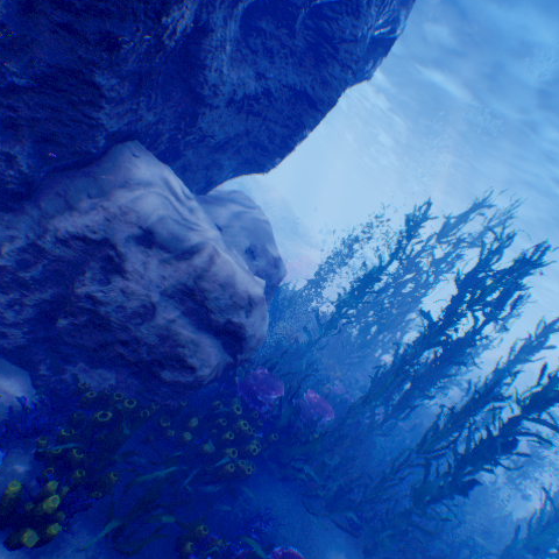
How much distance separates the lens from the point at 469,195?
2810cm

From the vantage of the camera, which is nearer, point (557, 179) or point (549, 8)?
point (549, 8)

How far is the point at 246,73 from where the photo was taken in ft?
20.2

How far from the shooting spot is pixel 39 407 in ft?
16.5

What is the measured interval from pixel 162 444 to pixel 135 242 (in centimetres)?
313

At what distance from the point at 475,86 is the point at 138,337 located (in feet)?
58.5

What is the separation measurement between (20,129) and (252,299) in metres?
3.36

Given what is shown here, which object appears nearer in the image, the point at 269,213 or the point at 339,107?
the point at 269,213

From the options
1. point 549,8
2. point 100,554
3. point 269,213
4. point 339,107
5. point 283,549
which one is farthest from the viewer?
point 339,107

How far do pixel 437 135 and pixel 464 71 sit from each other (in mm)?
8081

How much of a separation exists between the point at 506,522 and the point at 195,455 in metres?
12.3

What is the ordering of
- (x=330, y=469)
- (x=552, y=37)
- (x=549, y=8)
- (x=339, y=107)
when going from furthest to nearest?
(x=339, y=107), (x=552, y=37), (x=549, y=8), (x=330, y=469)

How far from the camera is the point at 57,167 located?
15.7 ft

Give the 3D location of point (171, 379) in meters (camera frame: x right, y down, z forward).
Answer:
(-1.47, 1.38, 5.20)

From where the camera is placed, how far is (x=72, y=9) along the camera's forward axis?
12.1 ft

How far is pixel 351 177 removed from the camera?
7085 cm

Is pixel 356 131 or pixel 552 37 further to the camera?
pixel 356 131

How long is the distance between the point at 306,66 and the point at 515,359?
8213mm

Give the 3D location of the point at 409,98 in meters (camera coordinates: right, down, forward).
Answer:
(7.85, -10.83, 22.27)

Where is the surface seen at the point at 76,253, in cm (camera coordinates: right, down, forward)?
(-252, -32, 483)

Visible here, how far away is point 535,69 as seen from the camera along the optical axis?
12582 millimetres

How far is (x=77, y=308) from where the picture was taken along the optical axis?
4.69 m

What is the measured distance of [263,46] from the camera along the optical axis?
20.4 ft
